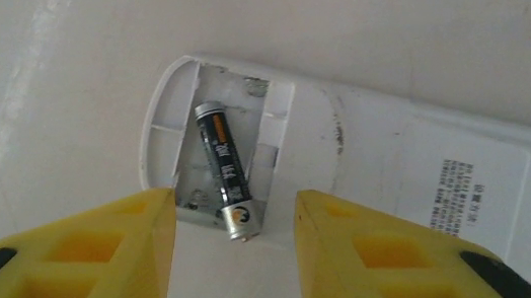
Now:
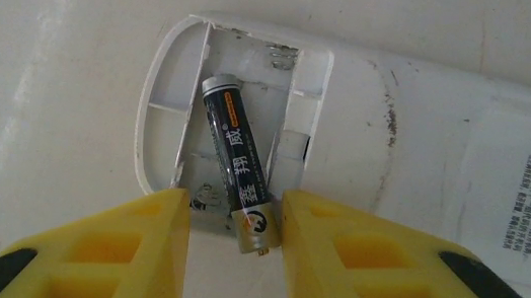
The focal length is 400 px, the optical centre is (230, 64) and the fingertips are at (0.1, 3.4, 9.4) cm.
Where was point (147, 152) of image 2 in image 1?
[150, 164]
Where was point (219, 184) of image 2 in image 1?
[208, 189]
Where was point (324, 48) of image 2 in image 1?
[288, 79]
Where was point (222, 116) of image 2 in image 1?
[212, 134]
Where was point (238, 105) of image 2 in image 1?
[225, 126]
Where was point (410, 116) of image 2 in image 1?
[354, 130]
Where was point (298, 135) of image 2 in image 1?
[269, 147]
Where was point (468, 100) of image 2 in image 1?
[397, 118]
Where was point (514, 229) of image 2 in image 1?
[436, 217]
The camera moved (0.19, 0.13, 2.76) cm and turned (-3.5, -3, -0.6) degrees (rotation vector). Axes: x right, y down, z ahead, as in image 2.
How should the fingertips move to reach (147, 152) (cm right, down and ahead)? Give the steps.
Same point in image 1: (150, 164)
Lens distortion: small
Without the rotation = (150, 164) rotated by (3.5, 3, 0.6) degrees = (172, 137)
Disparity in x = 172 - 147 = 25 px
Pixels from centre = 172 - 230 = -58 px
Depth = (focal length * move right - pixels from centre * move ahead) / disparity = (400 * 0.19 - (-58) * 2.76) / 25 = (76 - (-160.08)) / 25 = 236.08 / 25 = 9.4 cm
Right of the camera = (x - centre x) * depth / focal length = (147 - 230) * 9.4 / 400 = -2.0 cm
Down from the camera = (y - centre y) * depth / focal length = (152 - 64) * 9.4 / 400 = 2.1 cm
From the fingertips = (right, down, depth) - fingertips = (-2.0, 2.1, 9.4) - (0.1, 3.4, 9.4) = (-2.1, -1.3, 0.0) cm
Between the fingers? maybe
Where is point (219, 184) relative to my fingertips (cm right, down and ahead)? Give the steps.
Same point in image 1: (208, 189)
Lens distortion: small
Without the rotation = (208, 189) rotated by (3.5, 3, 0.6) degrees = (228, 162)
Disparity in y = 162 - 184 = -22 px
Pixels from centre = 162 - 64 = 98 px
Depth = (focal length * move down - pixels from centre * move ahead) / disparity = (400 * 0.13 - 98 * 2.76) / (-22) = (52 - 270.48) / (-22) = -218.48 / (-22) = 9.9 cm
Right of the camera = (x - centre x) * depth / focal length = (219 - 230) * 9.9 / 400 = -0.3 cm
Down from the camera = (y - centre y) * depth / focal length = (184 - 64) * 9.9 / 400 = 3.0 cm
From the fingertips = (right, down, depth) - fingertips = (-0.3, 3.0, 9.9) - (0.1, 3.4, 9.4) = (-0.4, -0.4, 0.5) cm
Between the fingers? maybe
